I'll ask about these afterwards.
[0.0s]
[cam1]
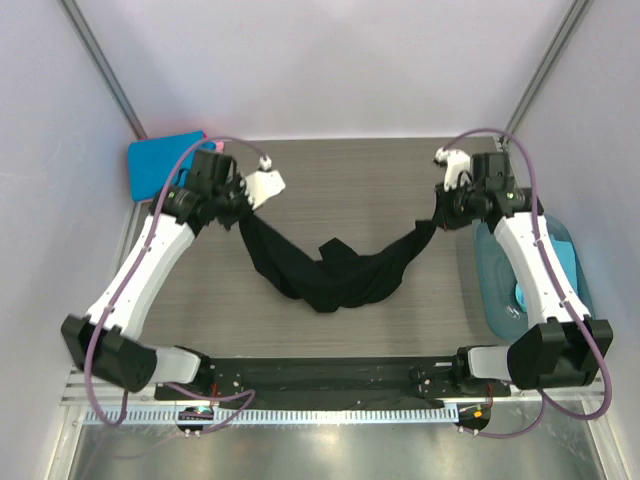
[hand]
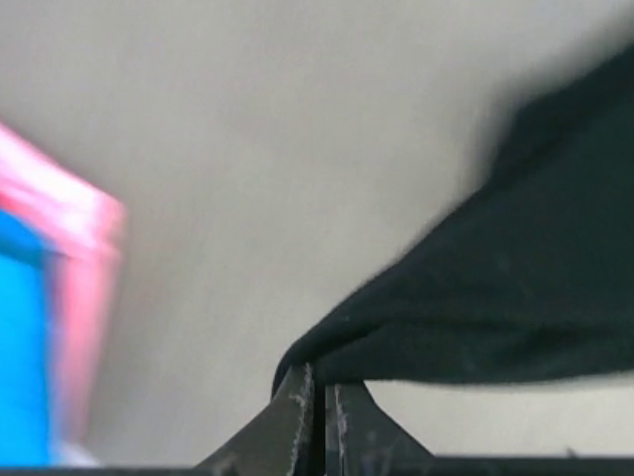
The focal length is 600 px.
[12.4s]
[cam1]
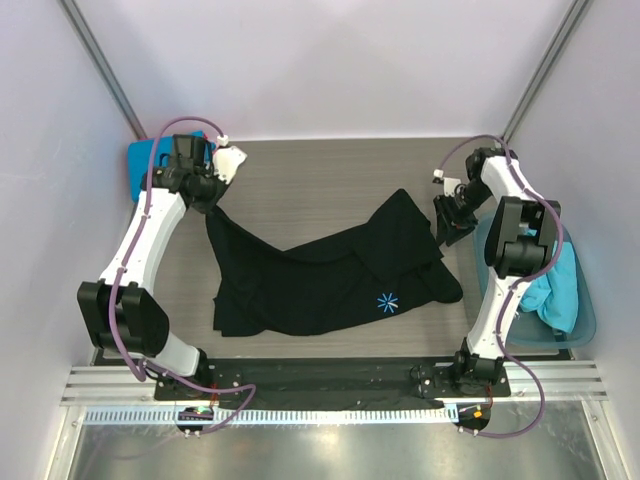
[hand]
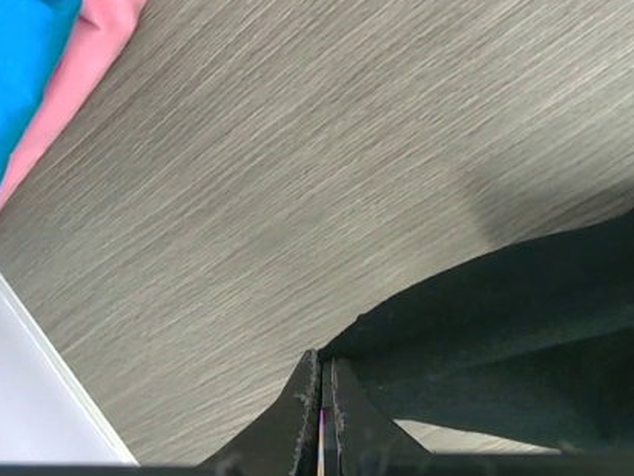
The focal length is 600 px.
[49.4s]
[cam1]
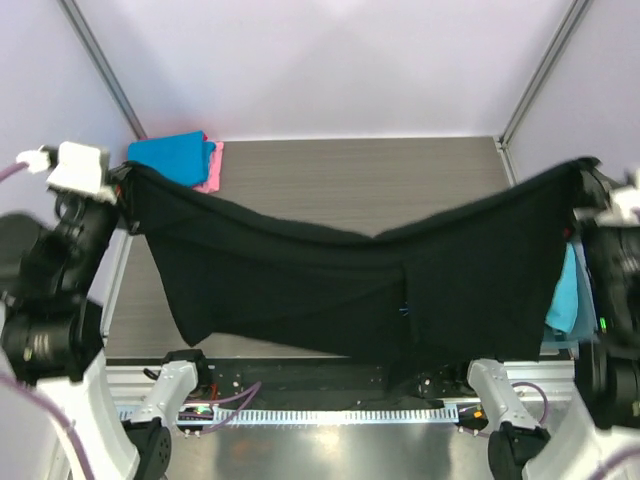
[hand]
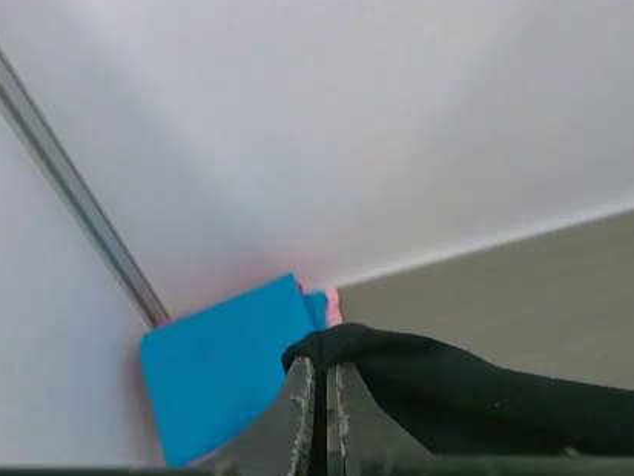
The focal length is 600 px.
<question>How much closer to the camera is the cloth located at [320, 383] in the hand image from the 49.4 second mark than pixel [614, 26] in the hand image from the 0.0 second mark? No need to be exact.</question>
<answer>7 inches</answer>
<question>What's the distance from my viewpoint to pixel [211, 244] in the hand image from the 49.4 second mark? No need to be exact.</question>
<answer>about 33 inches</answer>
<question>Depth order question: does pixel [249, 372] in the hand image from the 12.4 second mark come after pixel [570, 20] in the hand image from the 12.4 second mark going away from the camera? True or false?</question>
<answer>true</answer>
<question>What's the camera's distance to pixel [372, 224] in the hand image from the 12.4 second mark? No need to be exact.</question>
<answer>about 13 inches</answer>
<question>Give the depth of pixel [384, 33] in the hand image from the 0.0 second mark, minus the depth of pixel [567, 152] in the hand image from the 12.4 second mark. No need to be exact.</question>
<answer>2 inches</answer>
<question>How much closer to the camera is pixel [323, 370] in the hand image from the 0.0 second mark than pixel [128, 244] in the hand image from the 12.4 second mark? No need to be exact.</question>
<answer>10 inches</answer>
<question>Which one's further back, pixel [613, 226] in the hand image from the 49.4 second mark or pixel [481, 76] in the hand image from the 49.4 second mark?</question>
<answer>pixel [613, 226] in the hand image from the 49.4 second mark</answer>
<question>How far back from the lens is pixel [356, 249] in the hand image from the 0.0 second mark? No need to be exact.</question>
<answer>about 15 inches</answer>
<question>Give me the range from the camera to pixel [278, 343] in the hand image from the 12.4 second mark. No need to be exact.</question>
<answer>about 14 inches</answer>
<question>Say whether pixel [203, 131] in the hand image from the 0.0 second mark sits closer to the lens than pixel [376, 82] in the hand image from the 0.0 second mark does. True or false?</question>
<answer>false</answer>
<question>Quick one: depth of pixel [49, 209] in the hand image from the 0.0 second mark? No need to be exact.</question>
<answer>about 17 inches</answer>
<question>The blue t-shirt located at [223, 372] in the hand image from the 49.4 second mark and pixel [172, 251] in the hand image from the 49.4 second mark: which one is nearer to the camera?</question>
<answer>the blue t-shirt located at [223, 372] in the hand image from the 49.4 second mark</answer>
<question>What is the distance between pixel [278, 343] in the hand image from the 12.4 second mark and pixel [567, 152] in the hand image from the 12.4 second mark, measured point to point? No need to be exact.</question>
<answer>about 8 inches</answer>
